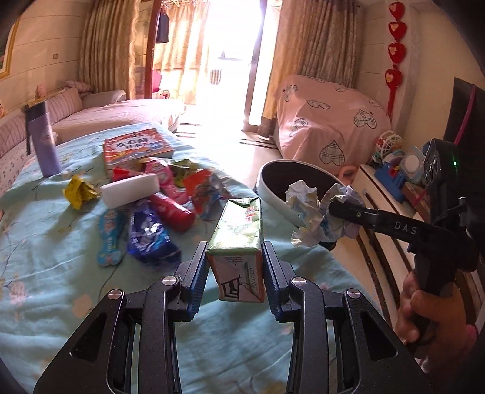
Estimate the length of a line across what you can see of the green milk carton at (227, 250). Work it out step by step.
True size ≈ 2.9 cm
Edge pixels: (206, 251), (261, 250)
Apparent size = √((261 - 206)² + (251 - 250)²) = 55 px
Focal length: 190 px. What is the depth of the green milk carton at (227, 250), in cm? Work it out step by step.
Distance = focal length · true size / apparent size = 190 · 2.9 / 55 = 10.0 cm
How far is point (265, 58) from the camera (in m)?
1.704
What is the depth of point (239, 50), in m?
2.648
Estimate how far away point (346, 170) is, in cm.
121.5
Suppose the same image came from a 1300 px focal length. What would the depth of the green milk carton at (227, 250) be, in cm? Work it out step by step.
Distance = focal length · true size / apparent size = 1300 · 2.9 / 55 = 68.5 cm
